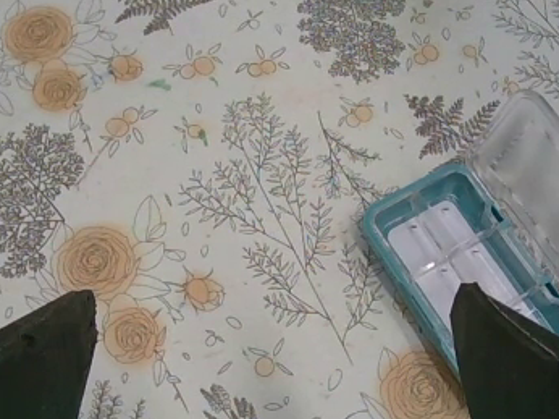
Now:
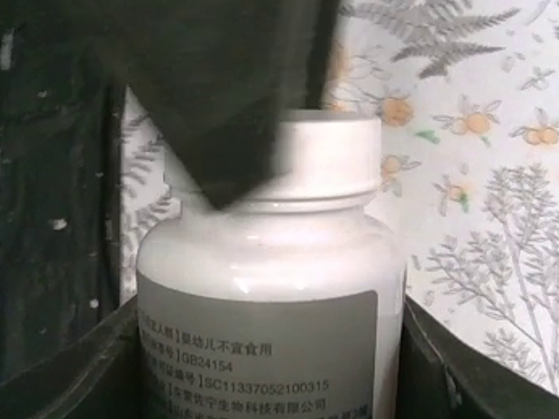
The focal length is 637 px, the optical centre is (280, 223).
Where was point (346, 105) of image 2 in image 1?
[78, 69]
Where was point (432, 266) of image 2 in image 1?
[183, 199]
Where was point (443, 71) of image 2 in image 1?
[165, 25]
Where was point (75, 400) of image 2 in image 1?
on the gripper
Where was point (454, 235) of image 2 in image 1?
[199, 168]
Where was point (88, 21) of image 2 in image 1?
moved
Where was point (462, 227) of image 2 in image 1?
[206, 159]
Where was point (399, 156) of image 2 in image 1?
[136, 107]
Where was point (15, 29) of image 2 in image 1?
out of view
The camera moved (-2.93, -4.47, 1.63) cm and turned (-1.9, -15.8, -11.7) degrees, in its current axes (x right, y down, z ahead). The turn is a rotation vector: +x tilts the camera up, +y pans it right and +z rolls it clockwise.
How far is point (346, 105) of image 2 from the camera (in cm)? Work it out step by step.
Same point in image 1: (78, 69)
Lens distortion: small
With the camera's turn undone = (78, 69) rotated by (1.9, 15.8, 11.7) degrees = (294, 34)
Disparity in y = 34 − 105 = -71 px
Pixels from centre = 34 − 223 = -189 px
Depth = (focal length × move down − pixels from centre × move ahead) / disparity = (637 × (-4.47) − (-189) × 1.63) / (-71) = (-2847.39 − (-308.07)) / (-71) = -2539.32 / (-71) = 35.8 cm
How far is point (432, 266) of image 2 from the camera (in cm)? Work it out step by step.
Same point in image 1: (183, 199)
Lens distortion: small
With the camera's turn undone = (183, 199) rotated by (1.9, 15.8, 11.7) degrees = (368, 177)
Disparity in y = 177 − 266 = -89 px
Pixels from centre = 177 − 223 = -46 px
Depth = (focal length × move down − pixels from centre × move ahead) / disparity = (637 × (-4.47) − (-46) × 1.63) / (-89) = (-2847.39 − (-74.98)) / (-89) = -2772.41 / (-89) = 31.2 cm
